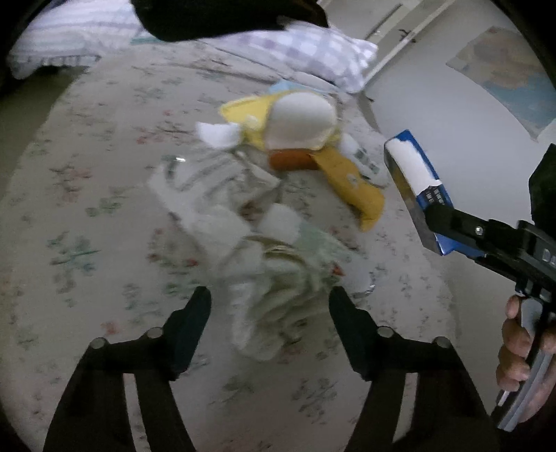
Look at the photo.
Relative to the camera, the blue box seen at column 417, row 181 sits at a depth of 4.6 inches.
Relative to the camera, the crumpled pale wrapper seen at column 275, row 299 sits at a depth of 4.8 inches.
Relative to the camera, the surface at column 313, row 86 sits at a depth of 10.3 inches.
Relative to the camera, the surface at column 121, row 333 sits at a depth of 3.9 inches.
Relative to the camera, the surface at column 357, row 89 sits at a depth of 11.1 inches.
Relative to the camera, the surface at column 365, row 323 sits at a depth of 3.1 inches.
